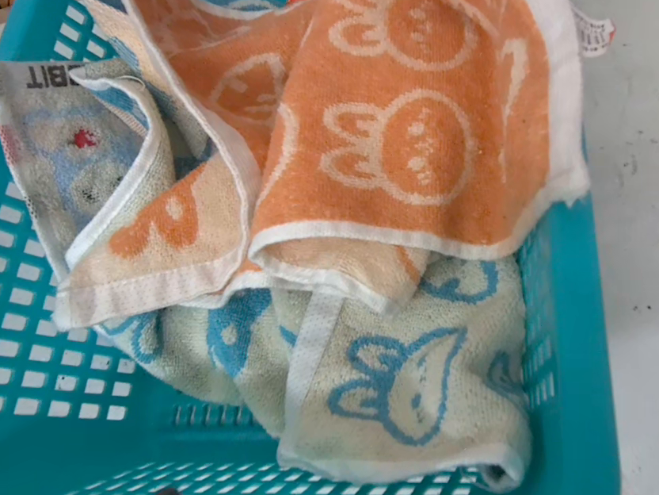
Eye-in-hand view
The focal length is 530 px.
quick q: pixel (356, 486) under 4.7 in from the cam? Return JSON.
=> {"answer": false}
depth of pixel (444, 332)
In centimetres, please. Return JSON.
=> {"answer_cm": 21.5}
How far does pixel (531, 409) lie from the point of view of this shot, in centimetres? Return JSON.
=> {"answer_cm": 17.9}
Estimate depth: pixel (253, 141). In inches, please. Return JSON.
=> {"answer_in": 9.3}
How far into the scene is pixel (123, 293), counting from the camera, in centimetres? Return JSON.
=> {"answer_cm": 25.7}
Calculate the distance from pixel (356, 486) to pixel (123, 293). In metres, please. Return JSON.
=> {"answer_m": 0.126}
